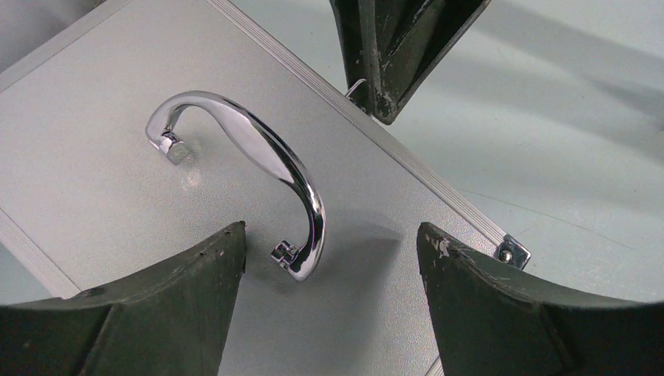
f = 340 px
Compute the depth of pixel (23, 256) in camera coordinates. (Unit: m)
0.147 meters
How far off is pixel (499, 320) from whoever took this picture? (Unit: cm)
7.6 centimeters
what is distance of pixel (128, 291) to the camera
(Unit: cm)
7.6 centimeters
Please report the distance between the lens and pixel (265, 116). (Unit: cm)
17.8 centimeters
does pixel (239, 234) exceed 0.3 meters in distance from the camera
no
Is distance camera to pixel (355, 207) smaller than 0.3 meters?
yes
